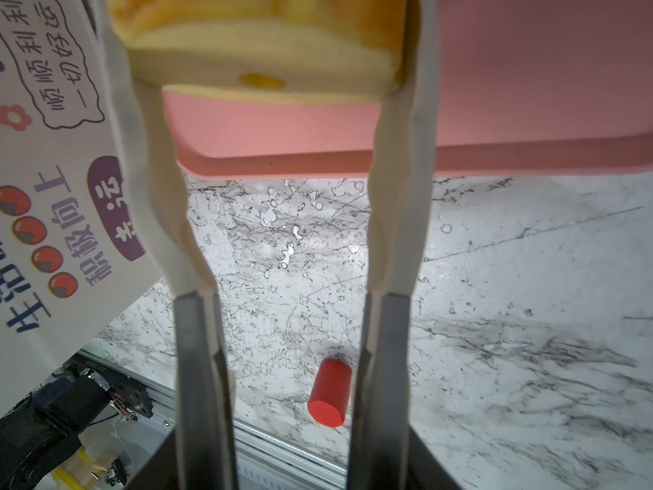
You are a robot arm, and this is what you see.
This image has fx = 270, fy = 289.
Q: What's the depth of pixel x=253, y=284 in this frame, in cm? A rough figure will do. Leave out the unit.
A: 23
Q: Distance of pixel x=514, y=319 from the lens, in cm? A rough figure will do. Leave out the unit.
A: 18
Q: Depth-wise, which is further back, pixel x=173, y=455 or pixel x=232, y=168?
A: pixel x=232, y=168
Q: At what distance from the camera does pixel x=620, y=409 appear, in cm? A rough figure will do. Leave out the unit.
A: 19
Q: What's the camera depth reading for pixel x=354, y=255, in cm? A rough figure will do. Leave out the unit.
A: 19
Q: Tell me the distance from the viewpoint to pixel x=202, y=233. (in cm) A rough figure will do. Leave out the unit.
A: 22
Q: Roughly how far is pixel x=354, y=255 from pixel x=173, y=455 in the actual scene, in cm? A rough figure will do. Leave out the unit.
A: 14
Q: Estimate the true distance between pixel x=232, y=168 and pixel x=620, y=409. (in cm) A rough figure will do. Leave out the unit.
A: 27
